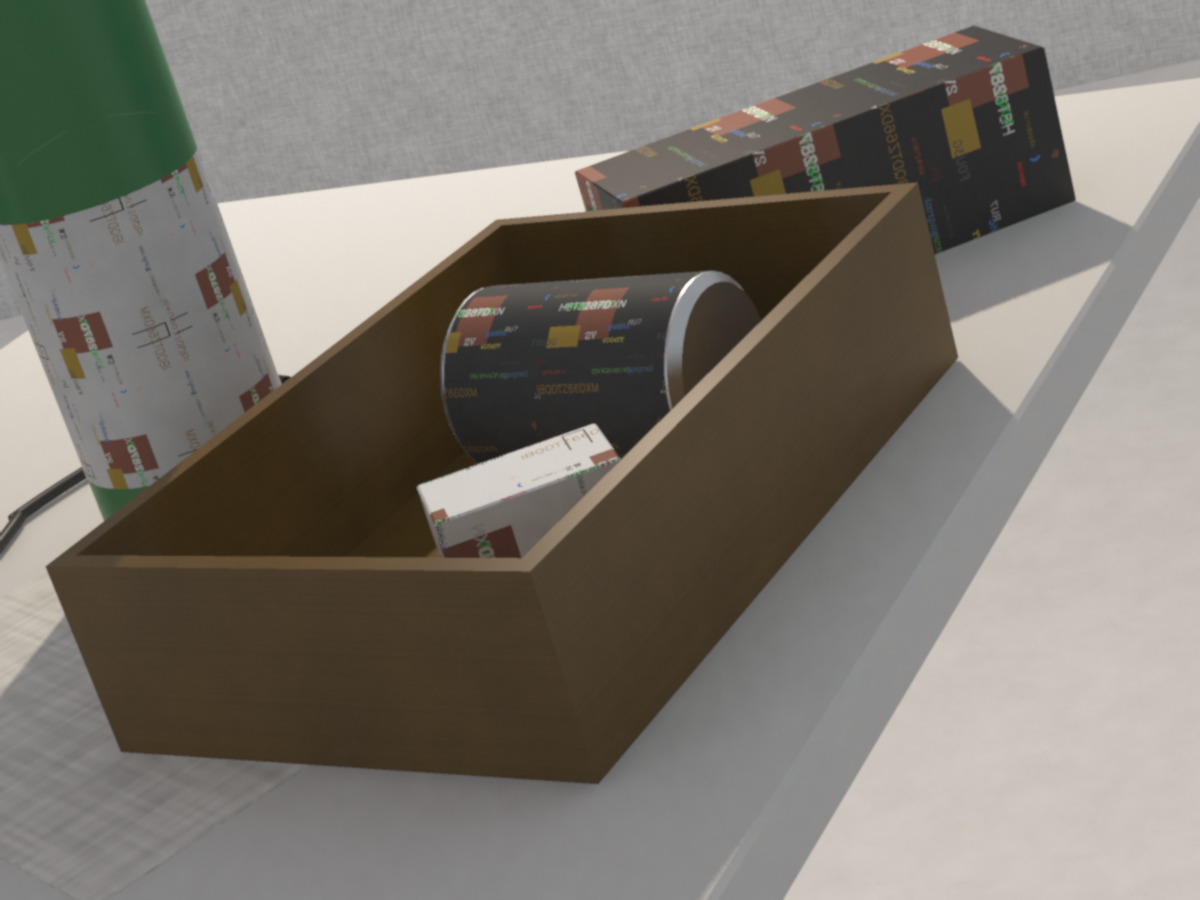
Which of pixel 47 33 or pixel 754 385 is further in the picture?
pixel 47 33

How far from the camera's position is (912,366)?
0.93 metres

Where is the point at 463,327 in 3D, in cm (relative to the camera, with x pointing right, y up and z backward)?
(-5.3, 4.7, -93.9)

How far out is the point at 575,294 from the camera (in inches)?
36.29

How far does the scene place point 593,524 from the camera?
74.1 cm

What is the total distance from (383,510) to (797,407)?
7.71 inches

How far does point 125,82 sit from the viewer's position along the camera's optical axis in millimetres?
918

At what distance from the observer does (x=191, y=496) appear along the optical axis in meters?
0.87

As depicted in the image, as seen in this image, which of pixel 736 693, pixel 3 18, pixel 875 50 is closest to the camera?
pixel 736 693

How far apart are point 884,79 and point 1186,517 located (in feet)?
5.84

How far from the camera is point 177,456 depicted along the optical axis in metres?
0.96

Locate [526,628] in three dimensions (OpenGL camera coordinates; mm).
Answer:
(-22, -53, -724)

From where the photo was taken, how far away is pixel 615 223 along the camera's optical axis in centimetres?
100.6

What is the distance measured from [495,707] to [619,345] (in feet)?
0.63

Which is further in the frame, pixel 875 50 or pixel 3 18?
pixel 875 50

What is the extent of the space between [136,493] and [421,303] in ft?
0.45

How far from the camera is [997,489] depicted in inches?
34.63
